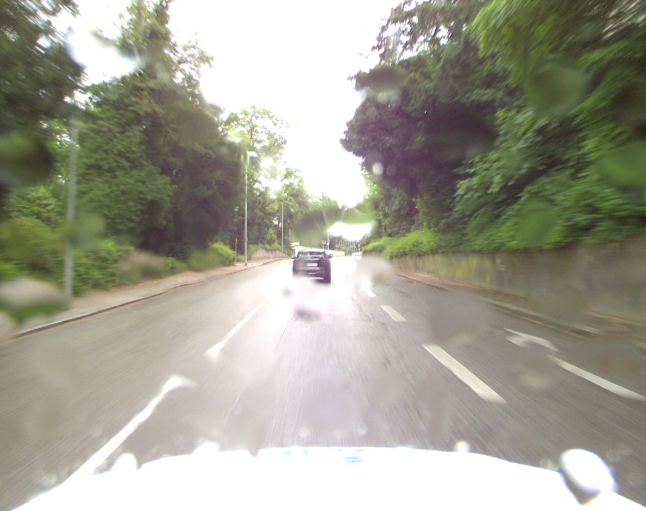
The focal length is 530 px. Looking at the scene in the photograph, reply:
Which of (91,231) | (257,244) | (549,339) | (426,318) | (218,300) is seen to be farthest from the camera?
(257,244)

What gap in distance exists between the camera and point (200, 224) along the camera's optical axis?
3408 centimetres

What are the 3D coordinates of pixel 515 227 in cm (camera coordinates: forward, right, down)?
(1639, 594, -86)

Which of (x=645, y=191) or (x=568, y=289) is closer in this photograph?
(x=645, y=191)

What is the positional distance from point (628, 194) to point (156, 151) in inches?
849

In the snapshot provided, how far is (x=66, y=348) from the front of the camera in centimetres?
902

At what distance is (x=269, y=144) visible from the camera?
72748mm

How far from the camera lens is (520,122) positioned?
53.2 feet

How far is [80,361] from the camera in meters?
7.90

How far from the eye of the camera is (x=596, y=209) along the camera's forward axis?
38.2 ft

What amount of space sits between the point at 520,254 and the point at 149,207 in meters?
17.0

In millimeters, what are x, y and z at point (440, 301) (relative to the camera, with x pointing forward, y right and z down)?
(15240, 3368, 1284)

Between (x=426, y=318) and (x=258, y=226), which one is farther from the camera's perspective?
(x=258, y=226)

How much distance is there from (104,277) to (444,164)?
1496 centimetres

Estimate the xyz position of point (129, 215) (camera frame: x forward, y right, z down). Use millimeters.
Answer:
(23994, -8915, -1818)

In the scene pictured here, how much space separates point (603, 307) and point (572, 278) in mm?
1567

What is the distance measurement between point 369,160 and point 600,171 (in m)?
13.9

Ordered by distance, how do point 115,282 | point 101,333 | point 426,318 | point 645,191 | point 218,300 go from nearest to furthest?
1. point 645,191
2. point 101,333
3. point 426,318
4. point 218,300
5. point 115,282

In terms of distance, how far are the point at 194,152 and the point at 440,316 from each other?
23.9m

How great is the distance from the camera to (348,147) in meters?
24.0

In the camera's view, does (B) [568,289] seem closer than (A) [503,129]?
Yes

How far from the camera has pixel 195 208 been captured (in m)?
30.9

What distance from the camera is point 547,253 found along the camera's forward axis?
14497 mm
